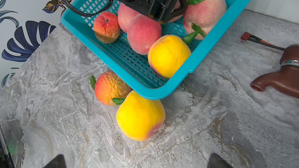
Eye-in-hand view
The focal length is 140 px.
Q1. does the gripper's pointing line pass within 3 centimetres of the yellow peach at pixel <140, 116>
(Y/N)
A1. N

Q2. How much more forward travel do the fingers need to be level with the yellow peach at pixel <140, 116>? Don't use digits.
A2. eleven centimetres

